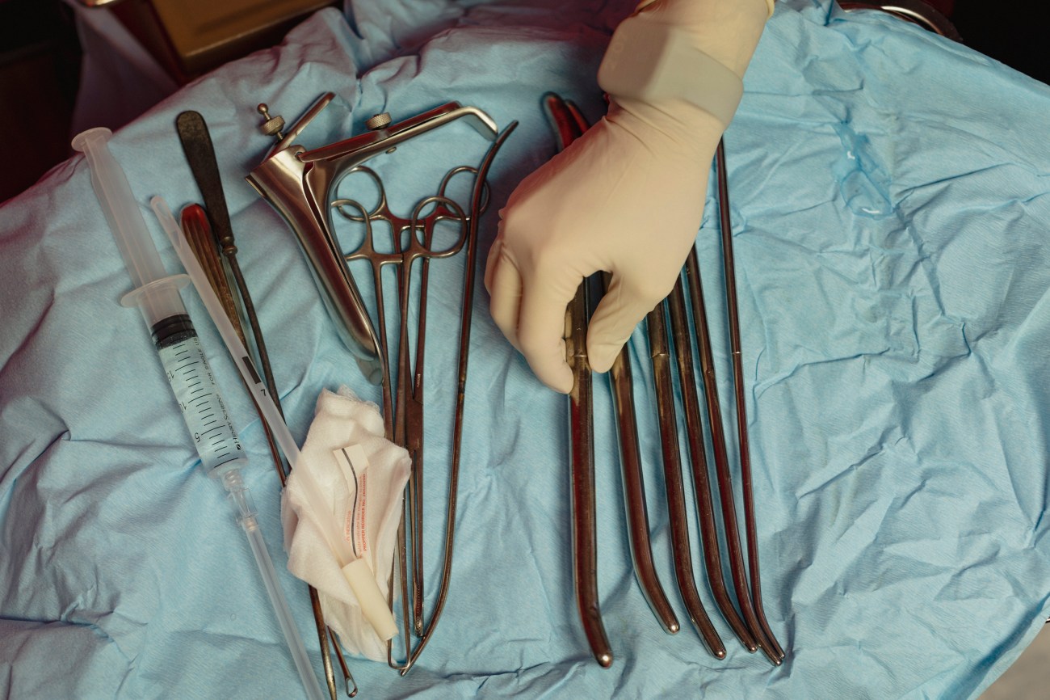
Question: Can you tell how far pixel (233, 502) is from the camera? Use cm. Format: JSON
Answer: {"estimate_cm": 50.8}

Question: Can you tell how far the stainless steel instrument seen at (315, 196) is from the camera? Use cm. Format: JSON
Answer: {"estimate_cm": 54.1}

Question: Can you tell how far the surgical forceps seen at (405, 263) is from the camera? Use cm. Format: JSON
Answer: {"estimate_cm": 55.9}

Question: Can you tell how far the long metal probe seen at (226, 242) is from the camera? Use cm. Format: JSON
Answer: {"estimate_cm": 54.4}

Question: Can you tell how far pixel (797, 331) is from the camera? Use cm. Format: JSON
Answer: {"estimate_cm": 56.6}

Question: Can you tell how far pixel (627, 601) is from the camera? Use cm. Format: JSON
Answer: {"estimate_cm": 50.4}

